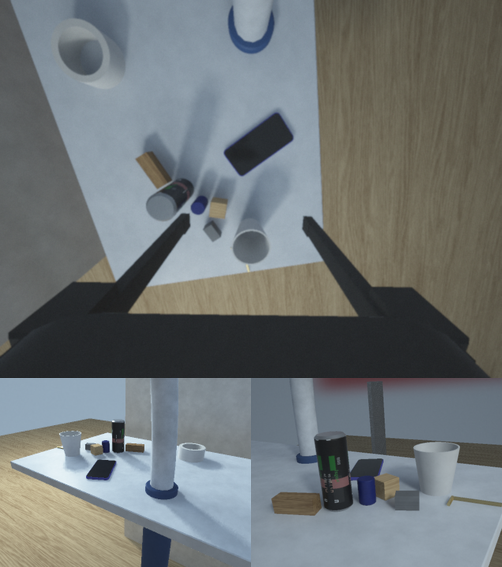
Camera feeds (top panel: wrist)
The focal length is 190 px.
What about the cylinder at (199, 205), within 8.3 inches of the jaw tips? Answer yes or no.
No.
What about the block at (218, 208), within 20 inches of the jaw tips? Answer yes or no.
Yes.
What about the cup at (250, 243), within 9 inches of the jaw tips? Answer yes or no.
No.
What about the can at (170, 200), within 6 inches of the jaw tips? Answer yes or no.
No.
